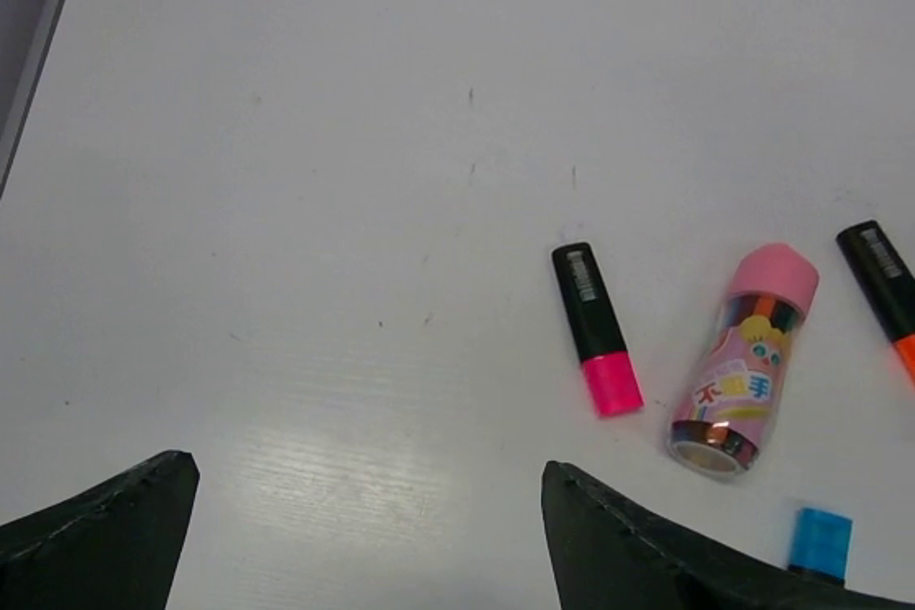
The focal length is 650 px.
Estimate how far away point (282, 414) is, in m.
0.38
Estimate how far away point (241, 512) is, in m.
0.36
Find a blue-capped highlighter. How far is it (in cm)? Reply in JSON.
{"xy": [820, 541], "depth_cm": 33.5}
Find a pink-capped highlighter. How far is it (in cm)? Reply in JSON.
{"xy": [596, 328], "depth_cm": 36.7}
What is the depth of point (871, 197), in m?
0.39
